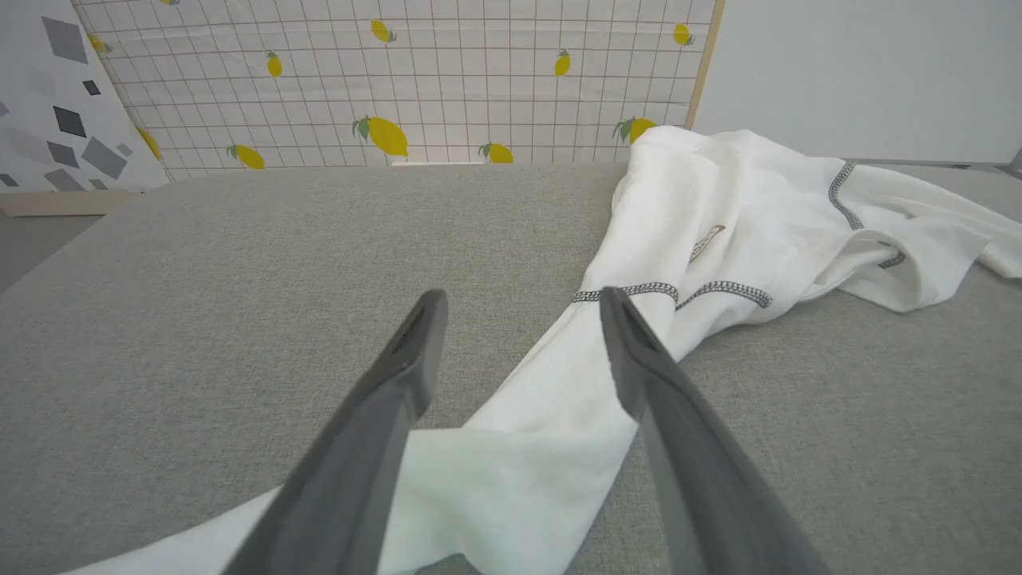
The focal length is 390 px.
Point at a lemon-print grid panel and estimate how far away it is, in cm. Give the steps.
Location: (383, 80)
Opposite edges: (116, 90), (700, 90)
Apparent span = 700 - 116 = 584 px
True span ≈ 127.3 cm
Distance = focal length * true span / apparent span = 390 * 127.3 / 584 = 85.0 cm
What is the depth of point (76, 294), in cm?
26.1
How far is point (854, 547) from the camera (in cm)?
14.5
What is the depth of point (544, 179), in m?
0.384
